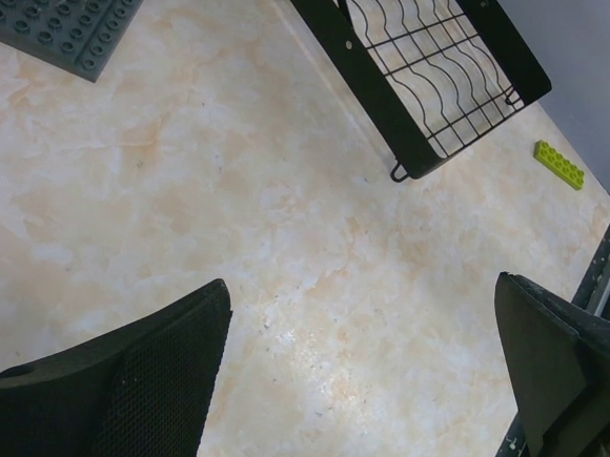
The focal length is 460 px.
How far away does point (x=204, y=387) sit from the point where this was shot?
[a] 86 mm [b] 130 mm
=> [b] 130 mm
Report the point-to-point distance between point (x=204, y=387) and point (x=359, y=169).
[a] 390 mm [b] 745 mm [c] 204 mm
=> [a] 390 mm
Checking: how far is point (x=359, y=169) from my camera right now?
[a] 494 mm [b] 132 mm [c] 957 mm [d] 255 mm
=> [a] 494 mm
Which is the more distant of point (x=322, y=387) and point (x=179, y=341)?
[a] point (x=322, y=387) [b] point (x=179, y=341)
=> [a] point (x=322, y=387)
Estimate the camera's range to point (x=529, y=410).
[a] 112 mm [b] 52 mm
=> [a] 112 mm
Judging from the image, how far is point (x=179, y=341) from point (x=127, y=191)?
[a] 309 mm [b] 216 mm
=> [a] 309 mm
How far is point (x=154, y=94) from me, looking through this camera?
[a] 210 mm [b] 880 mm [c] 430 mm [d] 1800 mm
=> [c] 430 mm
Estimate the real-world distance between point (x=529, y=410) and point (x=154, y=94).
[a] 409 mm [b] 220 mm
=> [a] 409 mm
